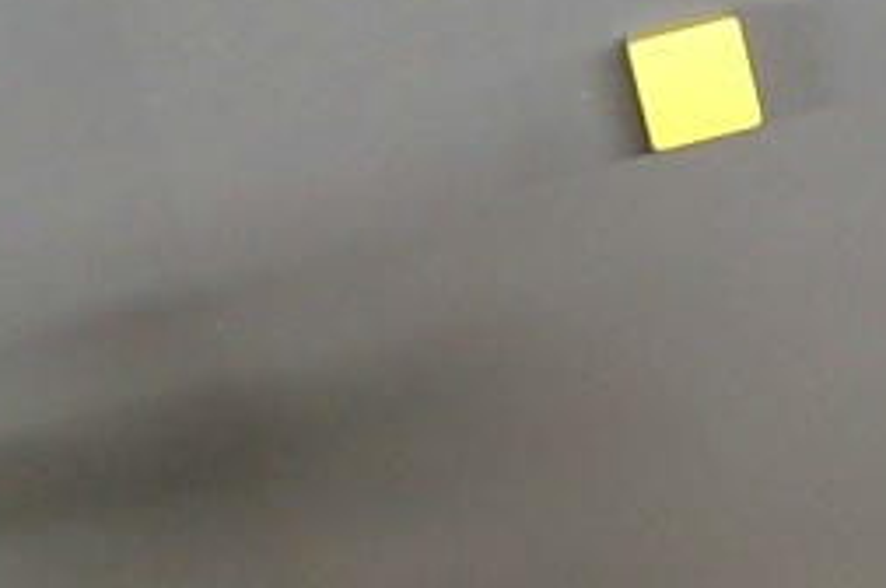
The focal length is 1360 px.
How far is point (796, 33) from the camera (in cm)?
64.3
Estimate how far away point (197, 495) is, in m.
0.682
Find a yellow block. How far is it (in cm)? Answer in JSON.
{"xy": [695, 71], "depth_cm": 60.6}
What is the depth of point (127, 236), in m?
0.660
